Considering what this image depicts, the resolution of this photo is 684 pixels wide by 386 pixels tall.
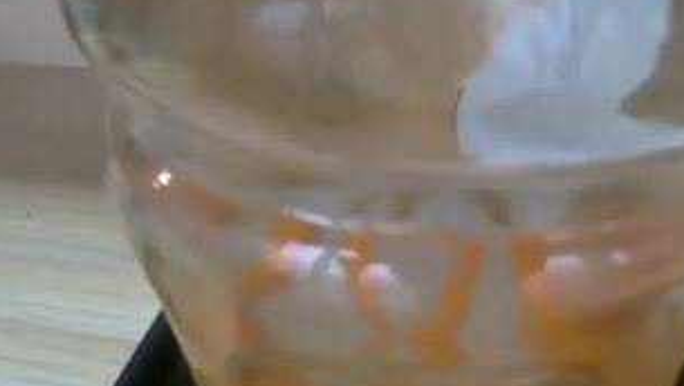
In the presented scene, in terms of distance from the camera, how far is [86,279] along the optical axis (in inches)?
12.37

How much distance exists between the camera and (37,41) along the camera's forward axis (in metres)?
0.504

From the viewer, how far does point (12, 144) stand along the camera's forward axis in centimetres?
42.2

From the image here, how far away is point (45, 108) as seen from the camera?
0.457 metres

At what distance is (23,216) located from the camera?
1.179ft

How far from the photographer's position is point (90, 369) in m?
0.271

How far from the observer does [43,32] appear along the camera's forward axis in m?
0.500
